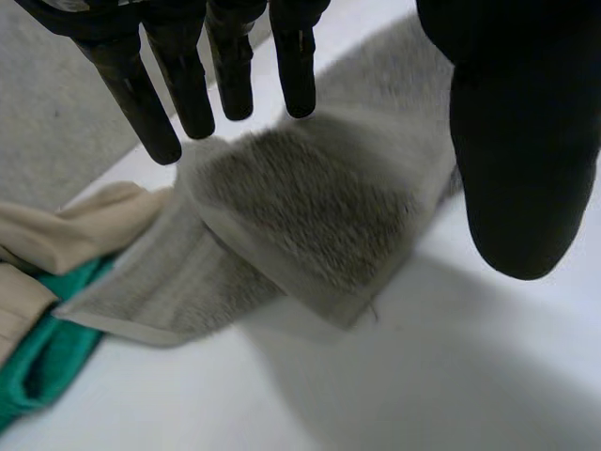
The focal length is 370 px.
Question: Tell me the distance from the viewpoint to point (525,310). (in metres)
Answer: 0.134 m

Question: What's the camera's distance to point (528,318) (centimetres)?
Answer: 13.2 cm

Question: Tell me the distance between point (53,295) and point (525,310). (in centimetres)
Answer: 26.9 cm

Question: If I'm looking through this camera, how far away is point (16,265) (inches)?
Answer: 10.3 in

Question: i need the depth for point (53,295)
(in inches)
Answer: 9.5 in

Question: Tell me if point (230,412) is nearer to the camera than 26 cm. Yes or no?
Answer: yes

